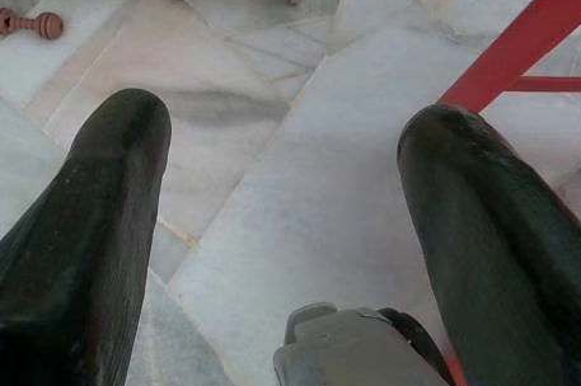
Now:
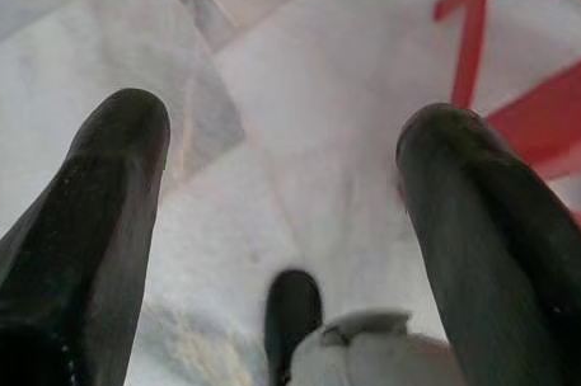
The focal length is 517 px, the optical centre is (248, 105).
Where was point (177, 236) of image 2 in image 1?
out of view
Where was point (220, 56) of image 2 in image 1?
[176, 283]
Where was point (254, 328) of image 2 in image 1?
out of view
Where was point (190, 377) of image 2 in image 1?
out of view
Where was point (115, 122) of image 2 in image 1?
on the gripper
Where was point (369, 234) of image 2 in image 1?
out of view
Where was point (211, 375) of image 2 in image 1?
out of view
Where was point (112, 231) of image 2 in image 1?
on the gripper
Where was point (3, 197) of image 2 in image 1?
out of view
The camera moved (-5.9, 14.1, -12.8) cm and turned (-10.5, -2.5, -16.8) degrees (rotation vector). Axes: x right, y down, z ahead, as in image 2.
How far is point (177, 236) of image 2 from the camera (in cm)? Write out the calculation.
Match in image 1: out of view, so can't triangulate
Depth by eye ≈ 67.6 cm
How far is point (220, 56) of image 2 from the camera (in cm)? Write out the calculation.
Match in image 1: (176, 283)
Lens distortion: small
Corrected for the turn = (176, 283) rotated by (10.5, 2.5, 16.8) degrees = (168, 159)
Disparity in y = 159 - 56 = 103 px
Pixels from centre = 159 - 105 = 54 px
Depth = (focal length × move down - pixels from centre × move ahead) / disparity = (517 × 14.1 - 54 × (-12.8)) / 103 = (7289.7 - (-691.2)) / 103 = 7980.9 / 103 = 77.5 cm
